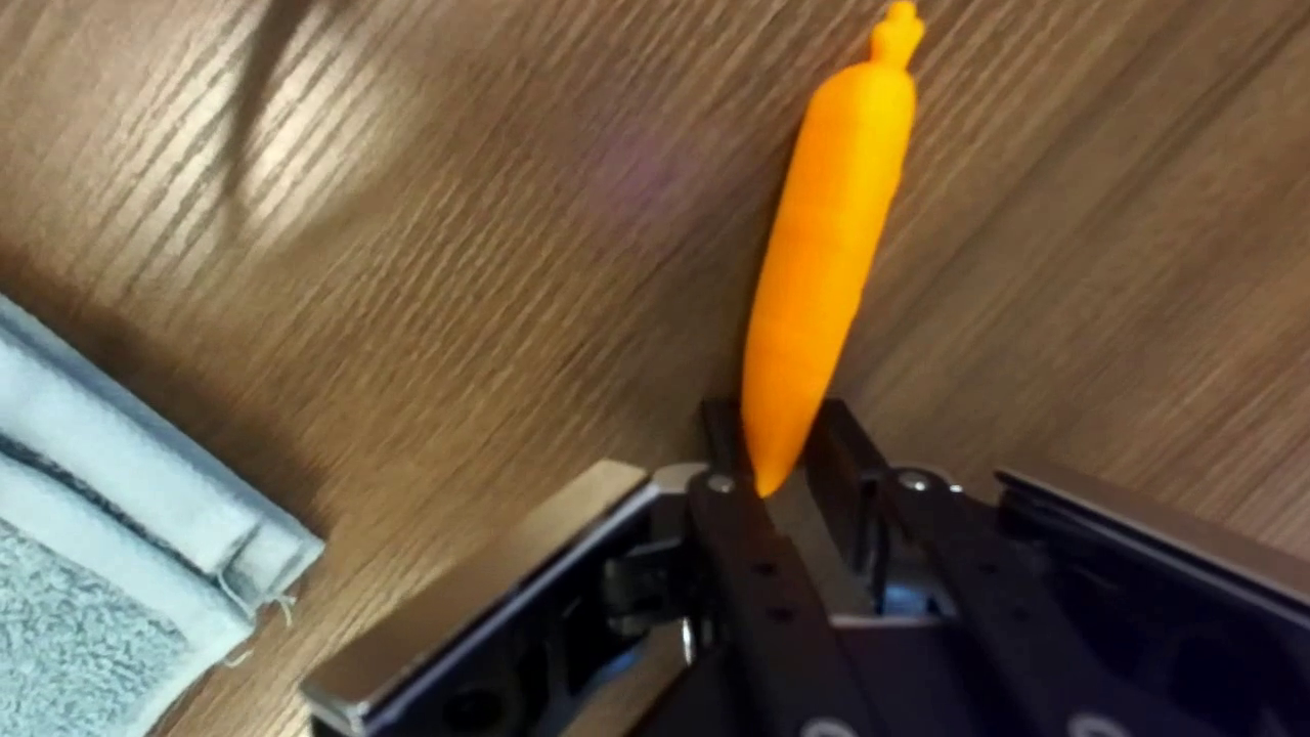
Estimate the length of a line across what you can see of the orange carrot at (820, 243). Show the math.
Actual size ≈ 2.2 cm
Edge pixels: (771, 229), (874, 259)
Size in the image = √((874 - 771)² + (259 - 229)²) = 107 px
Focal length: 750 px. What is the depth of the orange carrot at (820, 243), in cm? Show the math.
Depth = focal length · actual size / size in the image = 750 · 2.2 / 107 = 15.4 cm
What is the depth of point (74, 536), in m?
0.15
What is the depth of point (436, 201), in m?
0.16
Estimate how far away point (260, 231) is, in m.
0.16
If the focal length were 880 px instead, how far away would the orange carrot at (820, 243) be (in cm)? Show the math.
Depth = focal length · actual size / size in the image = 880 · 2.2 / 107 = 18.1 cm
